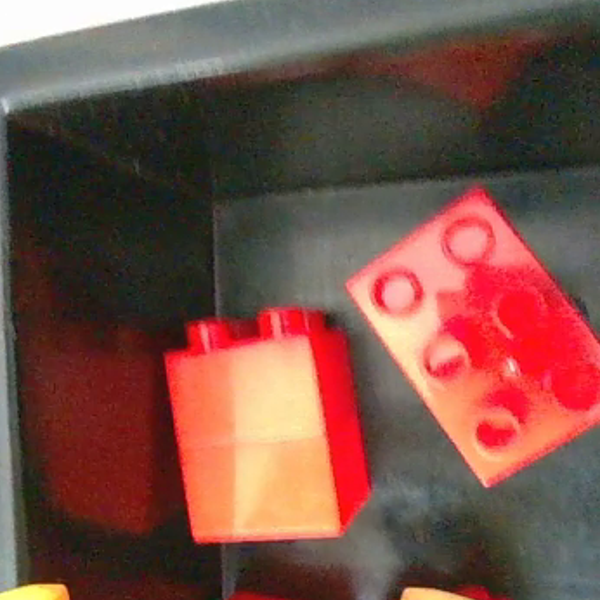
**Question:** narrower than 0.05m, the red lego at (508, 366)? Reply YES or NO.
**Answer:** YES.

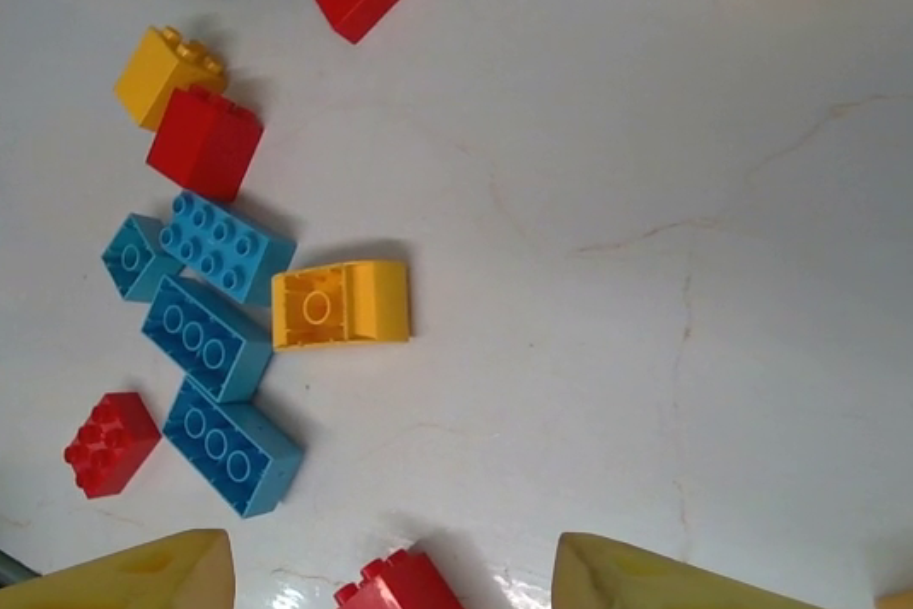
**Question:** narrower than 0.07m, the yellow lego at (350, 302)? Reply YES or NO.
**Answer:** YES.

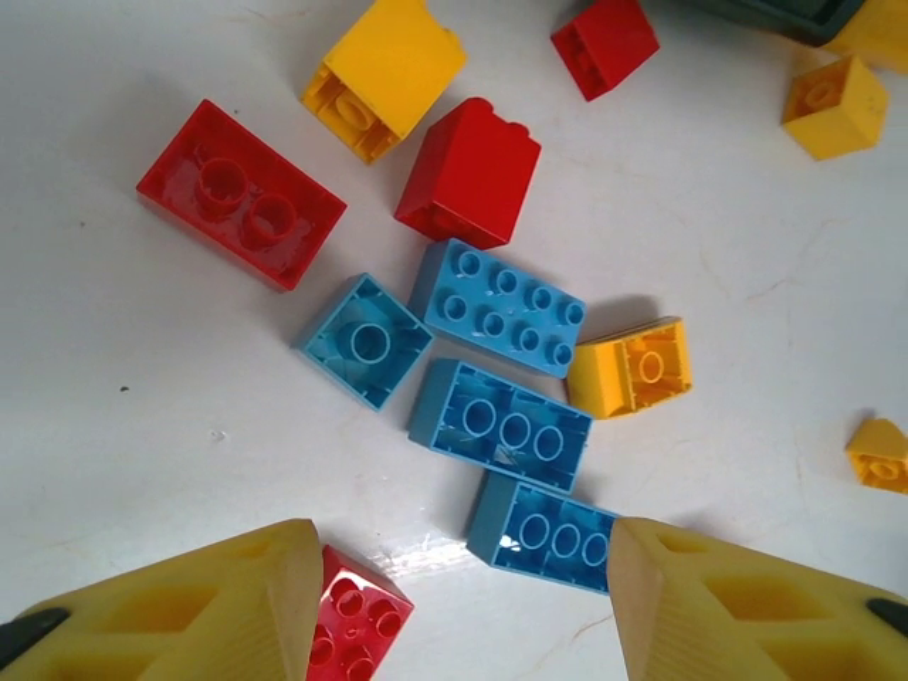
**Question:** narrower than 0.02m, the blue brick at (474, 417)? Reply YES or NO.
**Answer:** NO.

